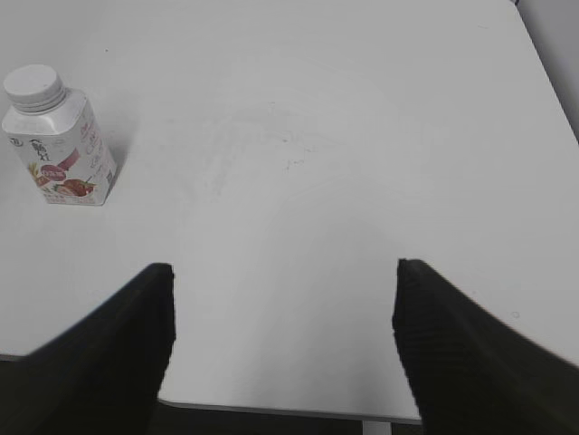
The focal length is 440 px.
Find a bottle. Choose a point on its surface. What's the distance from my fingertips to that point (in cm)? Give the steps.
Where the fingertips would meet: at (287, 294), depth: about 12.1 cm
Bottle: at (61, 155), depth: about 36.2 cm
Forward = object depth - fingertip depth = 36.2 - 12.1 = 24.1 cm
Right of the fingertips: about -18.5 cm
Down from the fingertips: about -6.2 cm
Straight-line distance = sqrt(forward^2 + right^2 + down^2) = sqrt(24.1^2 + (-18.5)^2 + (-6.2)^2) = 31.0 cm
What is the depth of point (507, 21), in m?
0.621
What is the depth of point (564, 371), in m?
0.071
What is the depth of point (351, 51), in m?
0.573
